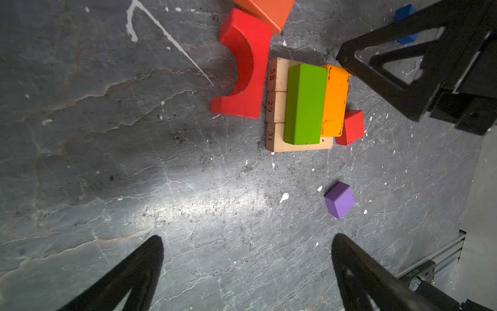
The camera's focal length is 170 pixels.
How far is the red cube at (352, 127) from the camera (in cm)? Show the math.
Real size ≈ 4.0 cm
Edges: (346, 145), (359, 110)
Size in the image = √((359 - 346)² + (145 - 110)²) = 37 px
Distance = focal length · real size / size in the image = 170 · 4.0 / 37 = 18.4 cm
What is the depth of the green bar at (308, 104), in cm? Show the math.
Real size ≈ 3.3 cm
Edges: (286, 103), (323, 106)
Size in the image = √((323 - 286)² + (106 - 103)²) = 37 px
Distance = focal length · real size / size in the image = 170 · 3.3 / 37 = 15.2 cm
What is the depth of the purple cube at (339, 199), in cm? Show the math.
Real size ≈ 3.3 cm
Edges: (330, 190), (349, 209)
Size in the image = √((349 - 330)² + (209 - 190)²) = 27 px
Distance = focal length · real size / size in the image = 170 · 3.3 / 27 = 20.8 cm
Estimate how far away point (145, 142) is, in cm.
12.4
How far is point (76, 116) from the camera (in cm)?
10.6
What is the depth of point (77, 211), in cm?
11.4
